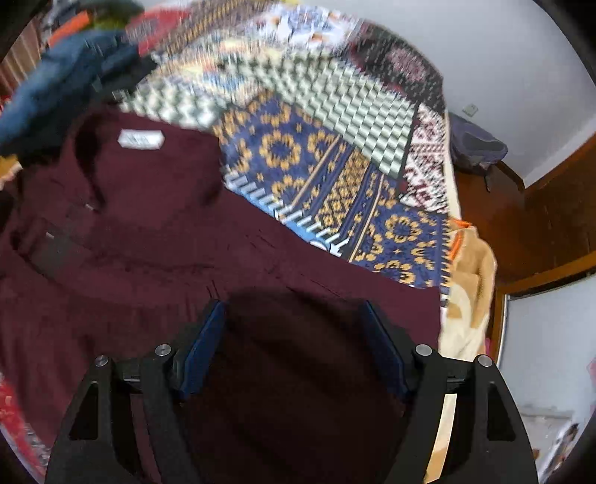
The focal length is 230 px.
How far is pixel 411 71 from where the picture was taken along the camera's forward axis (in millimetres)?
322

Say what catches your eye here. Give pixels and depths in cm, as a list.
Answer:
- patterned bedspread (335, 179): 22.2 cm

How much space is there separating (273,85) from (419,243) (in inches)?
9.42

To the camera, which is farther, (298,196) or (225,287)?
(298,196)

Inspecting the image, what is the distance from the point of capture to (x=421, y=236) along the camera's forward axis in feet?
0.694

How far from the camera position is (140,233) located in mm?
156

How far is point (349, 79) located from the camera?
0.954 ft

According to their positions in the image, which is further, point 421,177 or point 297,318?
point 421,177

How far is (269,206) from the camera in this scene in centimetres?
19.4

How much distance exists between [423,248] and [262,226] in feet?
0.510

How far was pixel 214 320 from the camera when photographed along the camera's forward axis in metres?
0.098

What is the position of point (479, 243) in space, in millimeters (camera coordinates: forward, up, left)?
(197, 4, -214)

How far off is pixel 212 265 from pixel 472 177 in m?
1.483

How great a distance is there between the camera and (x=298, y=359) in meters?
0.120

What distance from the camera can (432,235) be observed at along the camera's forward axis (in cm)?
20.9

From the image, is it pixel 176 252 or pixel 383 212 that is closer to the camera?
pixel 176 252

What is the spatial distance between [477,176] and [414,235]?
1364 mm

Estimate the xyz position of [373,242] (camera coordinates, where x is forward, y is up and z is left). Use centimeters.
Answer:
(21.0, 0.4, -7.9)
